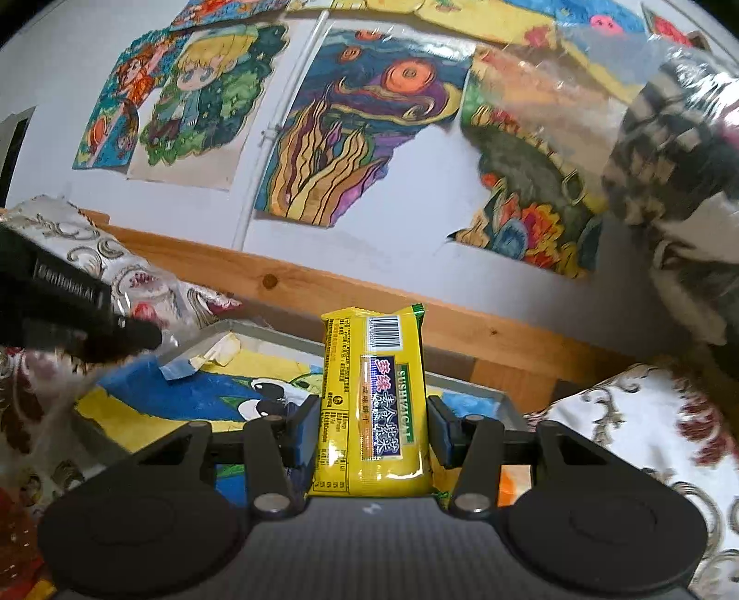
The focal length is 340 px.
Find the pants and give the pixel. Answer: This photo doesn't show any pants.
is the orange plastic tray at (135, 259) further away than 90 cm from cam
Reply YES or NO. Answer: I'd need a view that shows the orange plastic tray, and this one doesn't.
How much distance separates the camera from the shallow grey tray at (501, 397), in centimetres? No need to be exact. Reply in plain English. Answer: In camera coordinates, the shallow grey tray at (501, 397) has a depth of 38 cm.
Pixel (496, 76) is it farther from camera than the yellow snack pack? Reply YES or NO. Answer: YES
